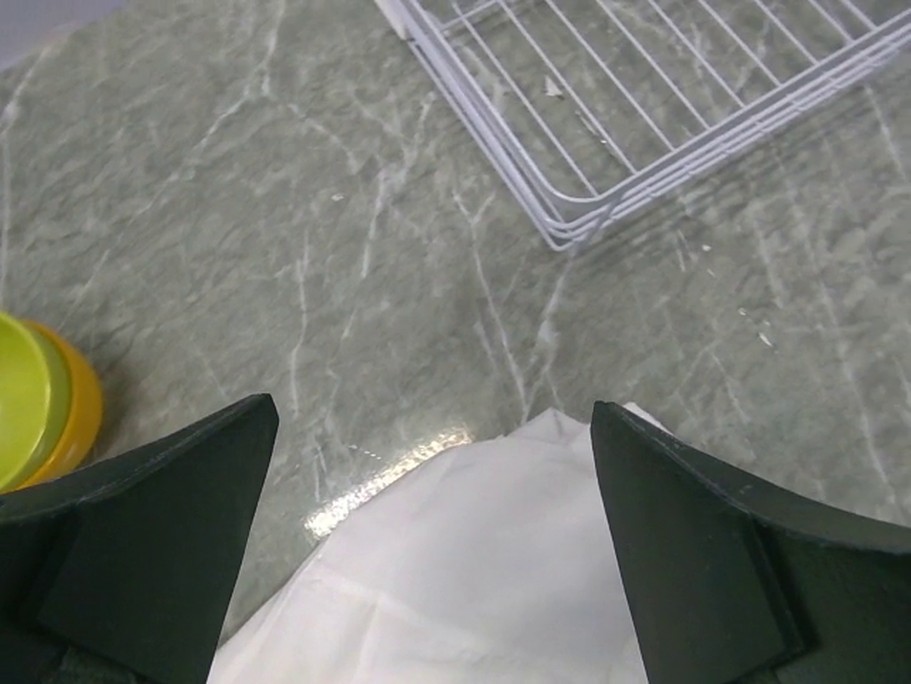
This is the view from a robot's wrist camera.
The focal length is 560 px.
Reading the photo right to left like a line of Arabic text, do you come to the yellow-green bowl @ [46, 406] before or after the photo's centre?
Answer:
After
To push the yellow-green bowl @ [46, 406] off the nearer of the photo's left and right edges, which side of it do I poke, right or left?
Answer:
Right
